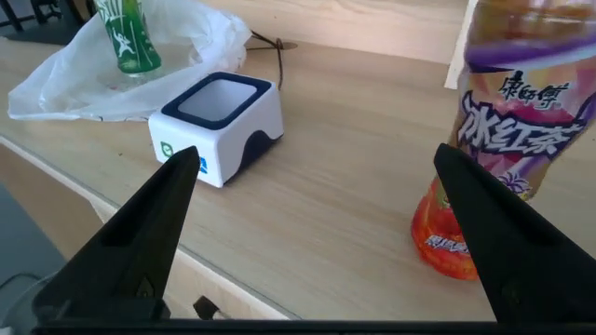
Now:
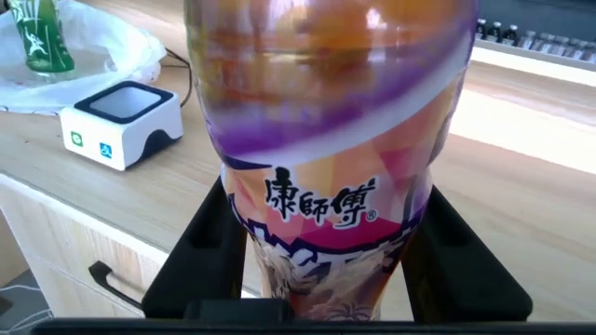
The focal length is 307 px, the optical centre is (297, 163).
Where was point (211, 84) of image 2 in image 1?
moved
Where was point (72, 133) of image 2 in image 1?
[162, 143]
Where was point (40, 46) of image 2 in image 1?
[128, 46]
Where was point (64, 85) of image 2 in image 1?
[153, 85]
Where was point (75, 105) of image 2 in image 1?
[164, 109]
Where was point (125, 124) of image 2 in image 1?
[219, 128]
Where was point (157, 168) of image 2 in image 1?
[259, 180]
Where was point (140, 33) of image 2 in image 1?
[222, 15]
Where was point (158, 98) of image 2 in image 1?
[254, 89]
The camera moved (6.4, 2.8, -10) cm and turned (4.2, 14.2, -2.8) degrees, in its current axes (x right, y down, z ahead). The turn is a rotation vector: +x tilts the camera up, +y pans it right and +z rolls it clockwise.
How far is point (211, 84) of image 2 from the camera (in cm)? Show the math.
Same point in image 1: it moved, so can't triangulate
Depth by eye ≈ 6.4 cm
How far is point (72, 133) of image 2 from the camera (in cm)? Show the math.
Same point in image 1: (162, 143)
Lens distortion: small
Corrected for the turn = (162, 143) rotated by (-4.2, -14.2, 2.8) degrees = (59, 155)
Parallax in y = 155 − 133 = 22 px
Pixels from centre = 155 − 163 = -8 px
Depth = (focal length × move down − pixels from centre × move ahead) / parallax = (307 × 2.8 − (-8) × (-10)) / 22 = (859.6 − 80) / 22 = 779.6 / 22 = 35.4 cm
